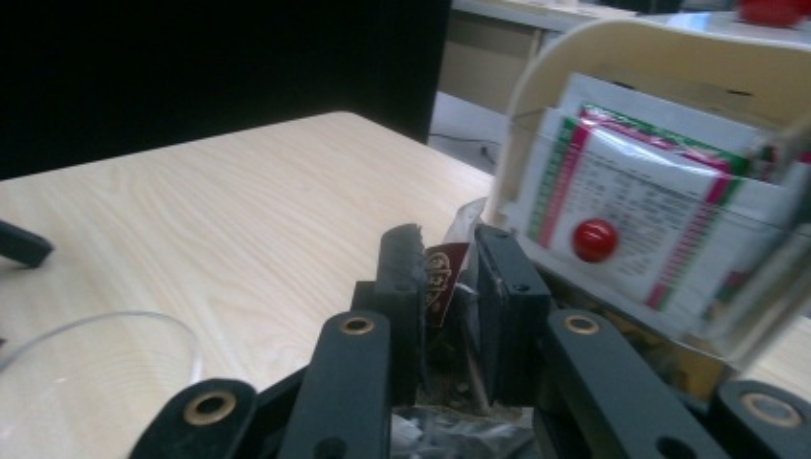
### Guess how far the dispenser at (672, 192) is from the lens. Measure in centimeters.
Depth: 14.4 centimeters.

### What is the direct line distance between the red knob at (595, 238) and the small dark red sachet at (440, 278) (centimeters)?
Best guess: 8.6 centimeters.

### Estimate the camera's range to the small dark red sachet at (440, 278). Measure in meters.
Estimated at 0.102 meters.

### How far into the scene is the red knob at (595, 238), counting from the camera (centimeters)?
The red knob at (595, 238) sits about 15.9 centimeters away.

